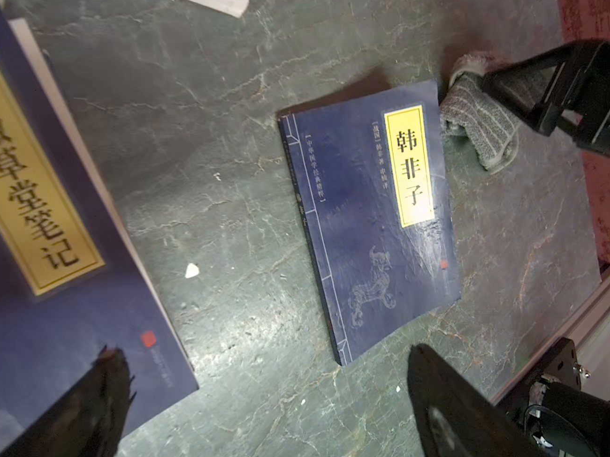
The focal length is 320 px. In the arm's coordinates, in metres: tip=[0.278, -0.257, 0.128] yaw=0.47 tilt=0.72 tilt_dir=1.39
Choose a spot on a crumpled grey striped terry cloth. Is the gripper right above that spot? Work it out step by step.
Crumpled grey striped terry cloth: pixel (476, 124)
Where the gripper would land: (182, 284)
Error right in the image ≈ 0.264 m
Error up in the image ≈ 0.118 m
Image right, in the arm's axes = (cos(yaw), sin(yaw)) = (cos(0.47), sin(0.47)) = (0.892, 0.453)
Image up, in the arm's axes = (-sin(yaw), cos(yaw)) = (-0.453, 0.892)
Move = error right × image right + error up × image up = 0.264 × (0.892, 0.453) + 0.118 × (-0.453, 0.892) = (0.182, 0.225) m
New position = tip + move = (0.278, -0.257) + (0.182, 0.225) = (0.460, -0.032) m
Length of the move = √(0.182² + 0.225²) = 0.289 m
Lined up (within 0.02 m)? 0.289 ≥ 0.02, so no
